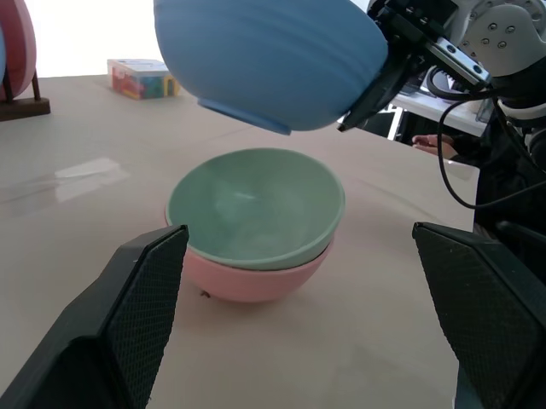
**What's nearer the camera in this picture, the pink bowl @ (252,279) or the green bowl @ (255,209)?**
the pink bowl

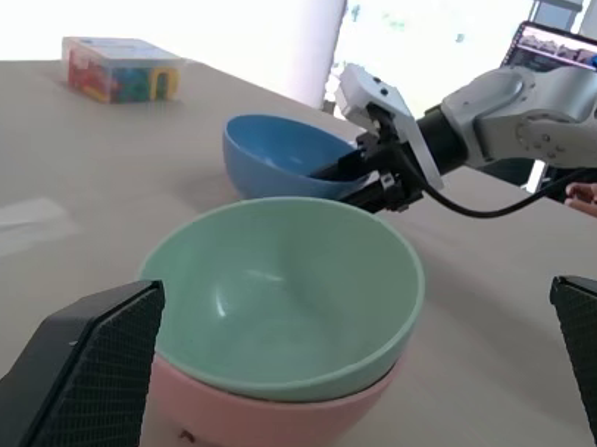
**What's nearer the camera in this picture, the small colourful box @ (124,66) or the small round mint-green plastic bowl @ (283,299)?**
the small round mint-green plastic bowl

